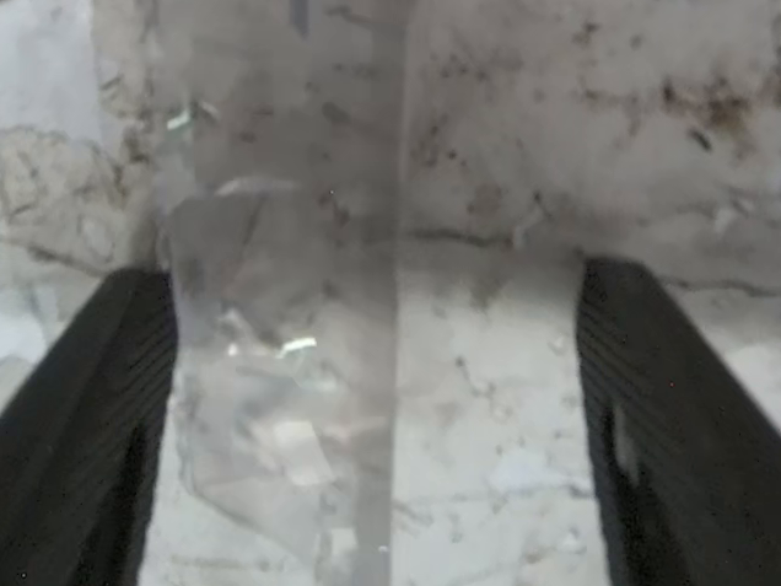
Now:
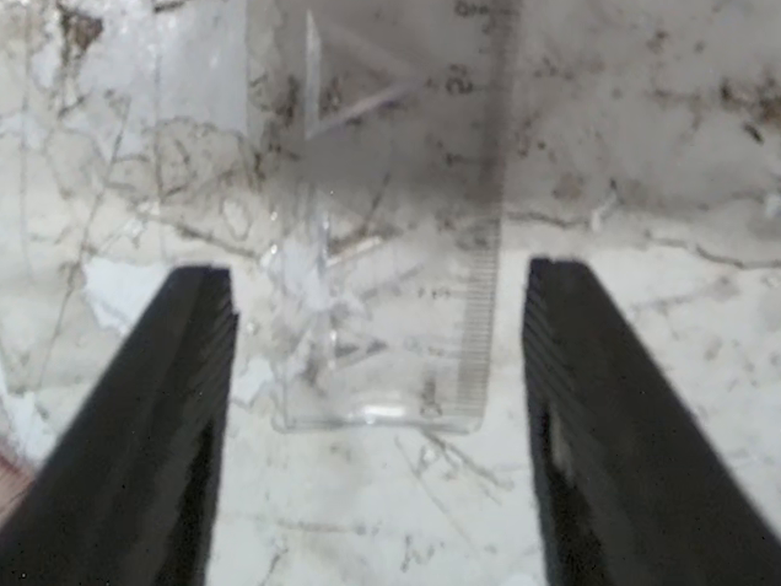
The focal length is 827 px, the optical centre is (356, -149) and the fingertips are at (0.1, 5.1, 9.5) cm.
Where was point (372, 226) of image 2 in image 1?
[252, 247]
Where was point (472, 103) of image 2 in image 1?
[363, 107]
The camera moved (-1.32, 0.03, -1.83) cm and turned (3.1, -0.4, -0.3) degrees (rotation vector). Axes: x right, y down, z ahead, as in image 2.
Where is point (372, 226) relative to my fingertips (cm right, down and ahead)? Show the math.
Same point in image 1: (252, 247)
Lens distortion: small
Corrected for the turn = (252, 247) rotated by (-3.1, 0.4, 0.3) degrees = (253, 303)
Parallax in x = 253 - 372 = -119 px
Pixels from centre = 253 - 356 = -103 px
Depth = (focal length * move right - pixels from centre * move ahead) / parallax = (827 * (-1.32) - (-103) * (-1.83)) / (-119) = (-1091.64 - 188.49) / (-119) = -1280.13 / (-119) = 10.8 cm
Right of the camera ~ 0.2 cm
Down from the camera ~ 4.6 cm
From the fingertips = (right, down, depth) - fingertips = (0.2, 4.6, 10.8) - (0.1, 5.1, 9.5) = (0.1, -0.5, 1.3) cm
Between the fingers? maybe
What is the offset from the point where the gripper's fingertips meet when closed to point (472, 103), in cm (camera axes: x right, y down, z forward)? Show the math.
Same point in image 1: (363, 107)
Lens distortion: small
Corrected for the turn = (363, 107) rotated by (-3.1, 0.4, 0.3) degrees = (367, 157)
Parallax in x = 367 - 472 = -105 px
Pixels from centre = 367 - 356 = 11 px
Depth = (focal length * move right - pixels from centre * move ahead) / parallax = (827 * (-1.32) - 11 * (-1.83)) / (-105) = (-1091.64 - (-20.13)) / (-105) = -1071.51 / (-105) = 10.2 cm
Right of the camera ~ 1.4 cm
Down from the camera ~ 2.9 cm
From the fingertips = (right, down, depth) - fingertips = (1.4, 2.9, 10.2) - (0.1, 5.1, 9.5) = (1.3, -2.2, 0.7) cm
Between the fingers? no
